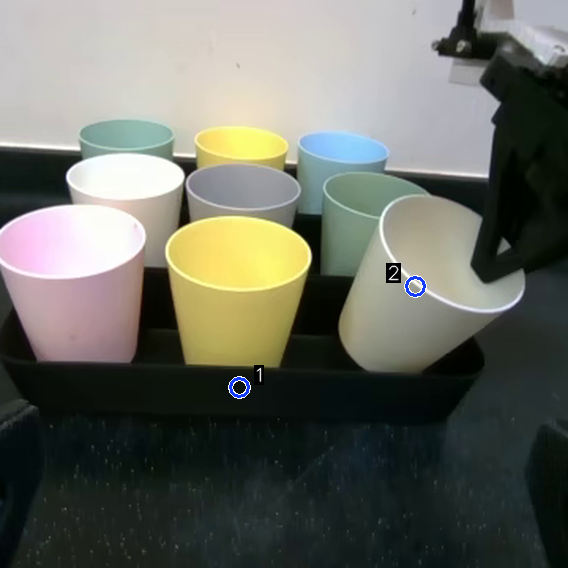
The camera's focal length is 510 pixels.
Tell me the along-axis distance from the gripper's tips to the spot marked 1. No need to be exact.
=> Approximately 14 cm.
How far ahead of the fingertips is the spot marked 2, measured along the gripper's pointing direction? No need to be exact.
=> Approximately 14 cm.
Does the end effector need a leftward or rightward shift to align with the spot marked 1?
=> Left.
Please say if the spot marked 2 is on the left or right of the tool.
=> Right.
